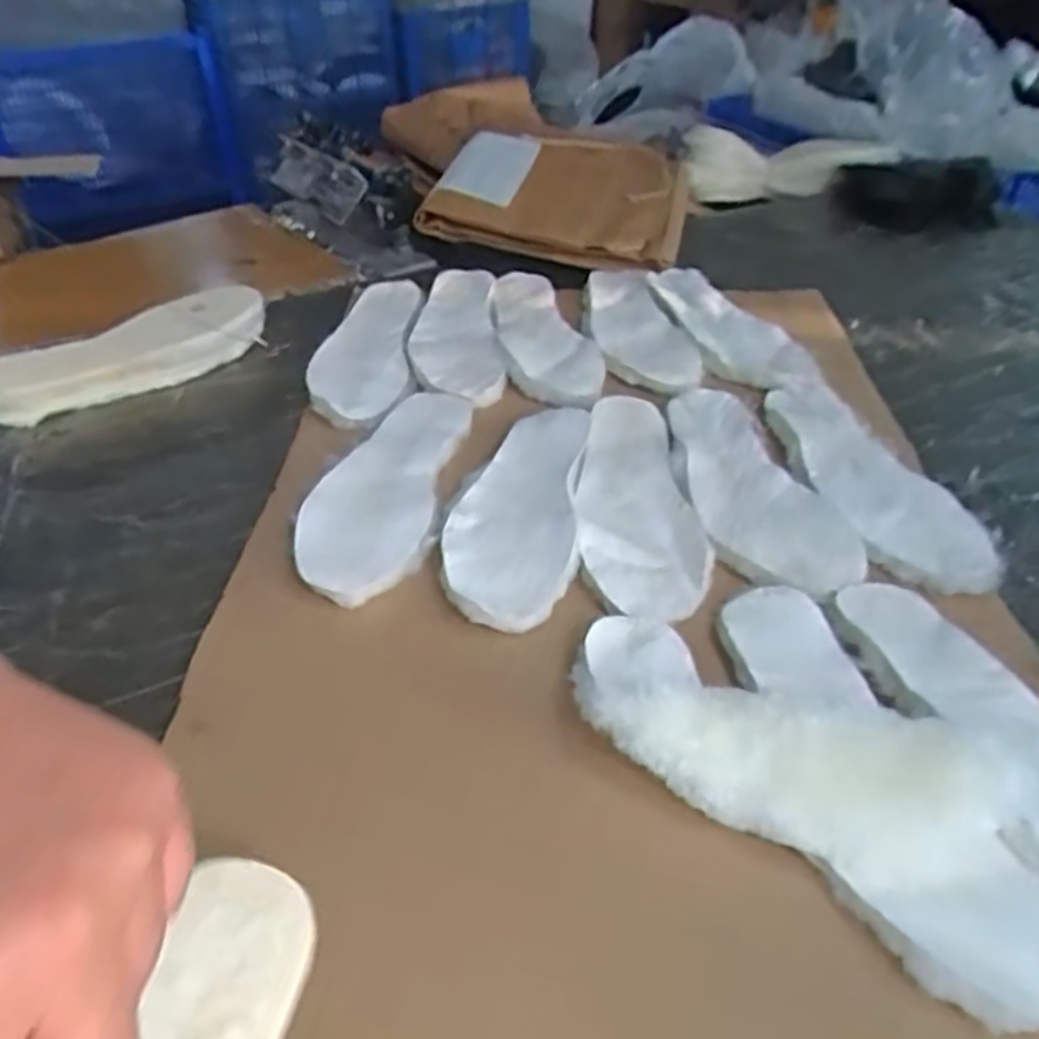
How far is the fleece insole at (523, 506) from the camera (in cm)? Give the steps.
Edge pixels: (530, 414), (511, 633)
Actual size ≈ 15.7 cm
Size in the image = √((530 - 511)² + (633 - 414)²) = 220 px
Focal length ≈ 880 px
Depth = focal length × actual size / size in the image = 880 × 15.7 / 220 = 62.8 cm
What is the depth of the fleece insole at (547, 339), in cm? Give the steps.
Edge pixels: (496, 280), (589, 406)
Actual size ≈ 15.3 cm
Size in the image = √((589 - 496)² + (406 - 280)²) = 157 px
Depth = focal length × actual size / size in the image = 880 × 15.3 / 157 = 85.8 cm
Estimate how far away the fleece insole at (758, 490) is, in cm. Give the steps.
Edge pixels: (668, 403), (835, 592)
Actual size ≈ 18.5 cm
Size in the image = √((835 - 668)² + (592 - 403)²) = 252 px
Depth = focal length × actual size / size in the image = 880 × 18.5 / 252 = 64.6 cm
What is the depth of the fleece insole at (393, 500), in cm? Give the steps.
Edge pixels: (472, 407), (302, 579)
Actual size ≈ 18.1 cm
Size in the image = √((472 - 302)² + (579 - 407)²) = 242 px
Depth = focal length × actual size / size in the image = 880 × 18.1 / 242 = 65.8 cm
